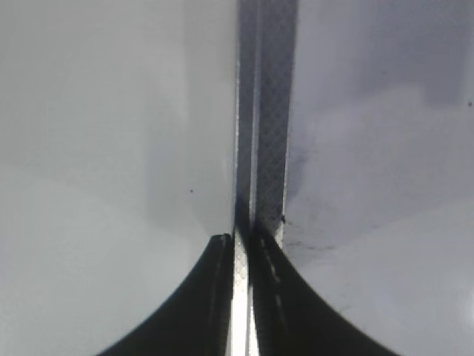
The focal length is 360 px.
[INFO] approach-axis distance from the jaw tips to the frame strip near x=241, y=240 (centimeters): 1.2
